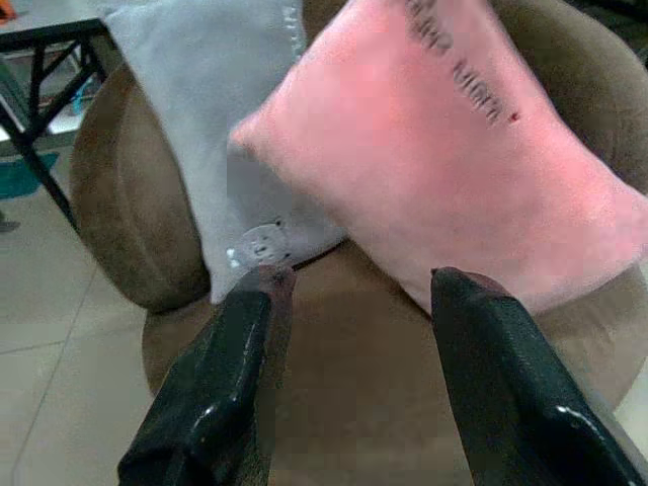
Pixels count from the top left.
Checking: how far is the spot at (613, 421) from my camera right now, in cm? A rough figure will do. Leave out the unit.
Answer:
6
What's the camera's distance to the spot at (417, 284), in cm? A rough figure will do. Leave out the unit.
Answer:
46
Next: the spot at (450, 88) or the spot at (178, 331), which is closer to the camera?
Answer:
spot at (450, 88)
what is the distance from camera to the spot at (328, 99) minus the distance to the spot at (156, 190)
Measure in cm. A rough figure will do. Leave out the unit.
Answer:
-20
